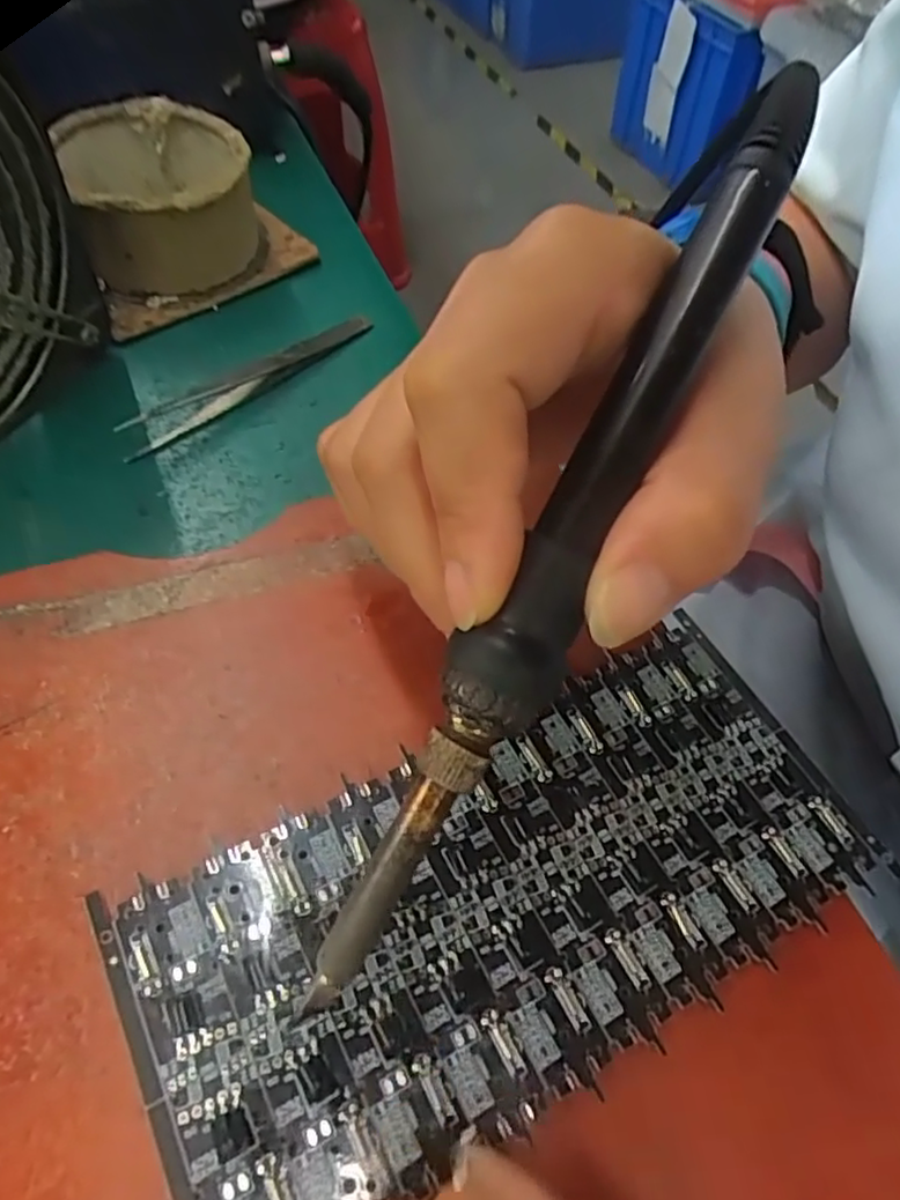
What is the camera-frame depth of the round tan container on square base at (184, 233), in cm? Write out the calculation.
Edge pixels: (142, 96), (212, 309)
Actual size parallel to the image plane ≈ 10.2 cm
Size in the image = √((212 - 142)² + (309 - 96)²) = 224 px
Focal length ≈ 730 px
Distance = focal length × actual size / size in the image = 730 × 10.2 / 224 = 33.2 cm
